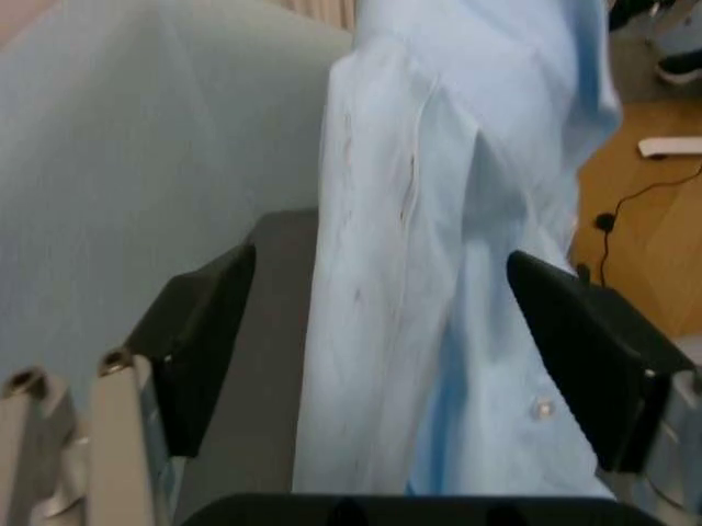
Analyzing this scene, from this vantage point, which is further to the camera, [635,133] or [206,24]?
[635,133]

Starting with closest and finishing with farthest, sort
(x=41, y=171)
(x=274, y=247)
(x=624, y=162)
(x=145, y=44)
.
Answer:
(x=41, y=171) → (x=145, y=44) → (x=274, y=247) → (x=624, y=162)

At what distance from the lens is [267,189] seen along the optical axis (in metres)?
0.712

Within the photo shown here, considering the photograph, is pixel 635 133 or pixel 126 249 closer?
pixel 126 249

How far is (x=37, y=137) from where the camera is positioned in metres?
0.368

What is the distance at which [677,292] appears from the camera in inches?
38.66

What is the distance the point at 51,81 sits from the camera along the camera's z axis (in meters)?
0.395

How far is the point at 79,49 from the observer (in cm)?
43.0

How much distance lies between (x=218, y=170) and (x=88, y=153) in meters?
0.248

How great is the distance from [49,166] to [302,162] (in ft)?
1.259

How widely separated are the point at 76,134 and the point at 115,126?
5.2 cm

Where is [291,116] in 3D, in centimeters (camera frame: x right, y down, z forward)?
(-9.9, -19.1, 61.3)

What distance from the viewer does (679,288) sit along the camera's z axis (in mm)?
986

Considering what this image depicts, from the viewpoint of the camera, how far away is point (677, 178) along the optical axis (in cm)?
117.6

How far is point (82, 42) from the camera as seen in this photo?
1.432 feet

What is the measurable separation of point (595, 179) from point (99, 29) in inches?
54.86

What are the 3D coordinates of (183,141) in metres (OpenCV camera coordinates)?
(-0.267, -0.148, 0.572)
